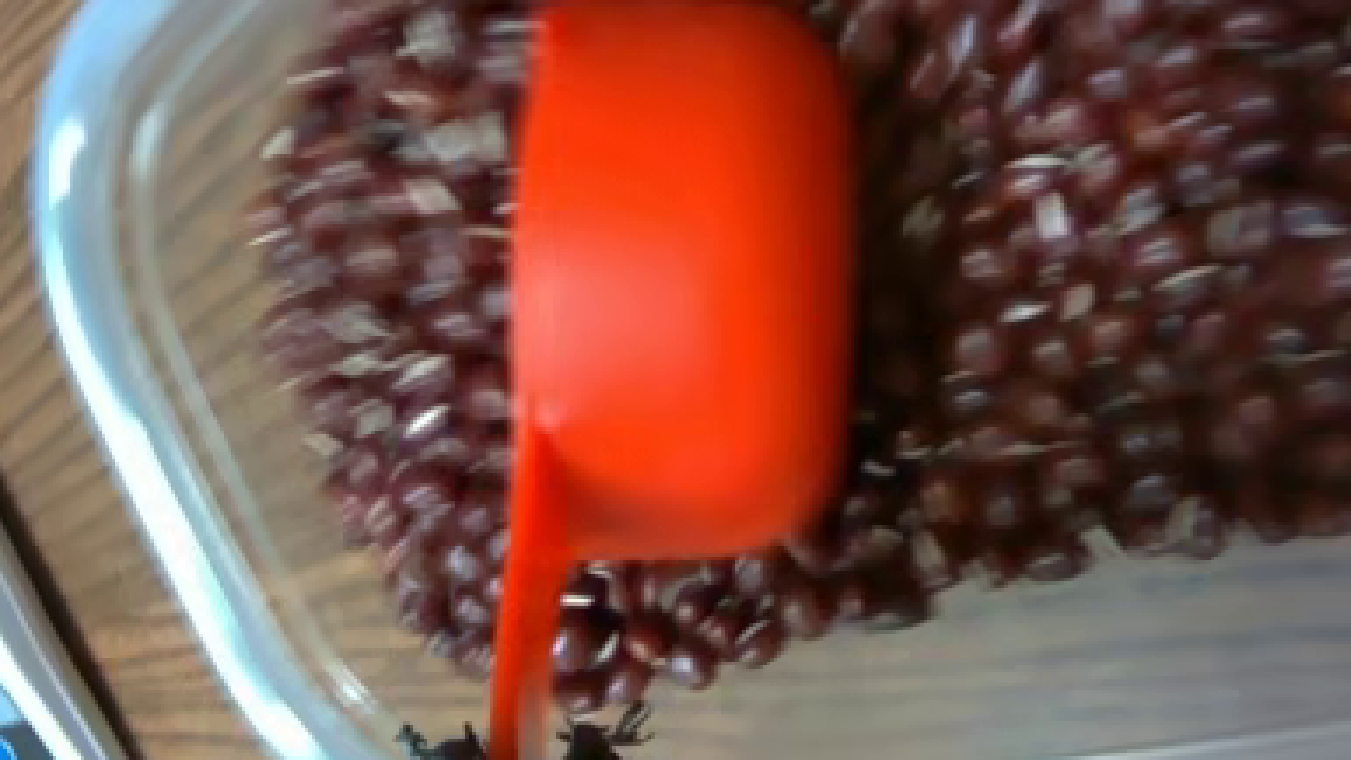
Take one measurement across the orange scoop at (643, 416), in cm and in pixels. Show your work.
Real size ≈ 3.1 cm
Edge pixels: (516, 410), (844, 426)
Size in the image = √((844 − 516)² + (426 − 410)²) = 328 px
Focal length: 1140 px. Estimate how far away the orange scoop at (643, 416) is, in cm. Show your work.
Depth = focal length × real size / size in the image = 1140 × 3.1 / 328 = 10.8 cm
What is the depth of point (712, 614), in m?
0.134
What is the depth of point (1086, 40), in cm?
10.3
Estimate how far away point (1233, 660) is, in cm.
15.1
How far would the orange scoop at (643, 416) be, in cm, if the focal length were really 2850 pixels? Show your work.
Depth = focal length × real size / size in the image = 2850 × 3.1 / 328 = 26.9 cm
